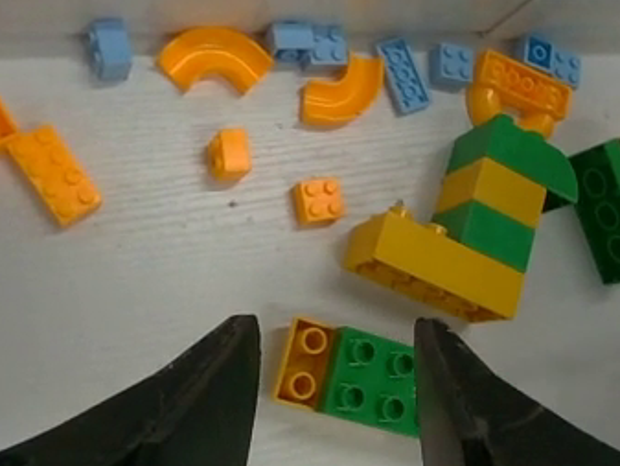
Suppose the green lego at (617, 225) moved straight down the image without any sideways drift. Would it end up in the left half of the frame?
no

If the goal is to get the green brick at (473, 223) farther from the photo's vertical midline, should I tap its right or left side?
left

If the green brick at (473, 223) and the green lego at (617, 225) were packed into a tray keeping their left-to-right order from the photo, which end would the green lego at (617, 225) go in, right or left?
right

